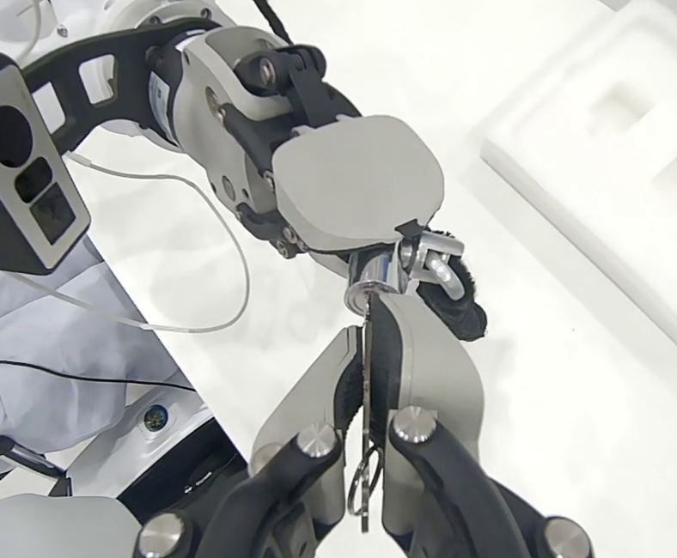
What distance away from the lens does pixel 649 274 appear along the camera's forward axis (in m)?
0.319

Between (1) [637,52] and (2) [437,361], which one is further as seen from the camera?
(1) [637,52]

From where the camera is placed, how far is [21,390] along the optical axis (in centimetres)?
60.2

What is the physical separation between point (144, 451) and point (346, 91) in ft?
2.395

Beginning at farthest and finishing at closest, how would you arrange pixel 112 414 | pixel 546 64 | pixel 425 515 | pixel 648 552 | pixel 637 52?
pixel 112 414 > pixel 546 64 > pixel 637 52 > pixel 648 552 > pixel 425 515

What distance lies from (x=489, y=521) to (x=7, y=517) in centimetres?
45.6

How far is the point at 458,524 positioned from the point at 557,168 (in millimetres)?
374

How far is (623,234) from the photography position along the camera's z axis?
1.093ft

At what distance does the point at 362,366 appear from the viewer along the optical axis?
4.45 inches

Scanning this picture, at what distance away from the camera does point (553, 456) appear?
1.122 ft

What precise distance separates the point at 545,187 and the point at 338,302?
229 millimetres

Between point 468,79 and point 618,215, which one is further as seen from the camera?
point 468,79

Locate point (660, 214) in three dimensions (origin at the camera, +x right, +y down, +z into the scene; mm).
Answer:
(279, -60, 330)

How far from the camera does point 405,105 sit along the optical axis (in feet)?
1.497

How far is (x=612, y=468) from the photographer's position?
324 mm

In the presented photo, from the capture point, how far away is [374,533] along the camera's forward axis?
0.377 m

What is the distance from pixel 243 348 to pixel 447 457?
1.328 feet

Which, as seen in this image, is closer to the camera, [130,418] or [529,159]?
[529,159]

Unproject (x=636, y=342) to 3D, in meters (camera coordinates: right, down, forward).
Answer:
(0.270, 0.055, 0.340)

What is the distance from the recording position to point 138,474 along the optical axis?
78.3 centimetres

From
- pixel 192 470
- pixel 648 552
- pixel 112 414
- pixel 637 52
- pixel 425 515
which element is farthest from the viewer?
pixel 192 470

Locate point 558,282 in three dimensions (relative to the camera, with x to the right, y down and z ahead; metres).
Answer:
(0.207, 0.001, 0.373)

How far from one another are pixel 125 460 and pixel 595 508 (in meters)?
0.818
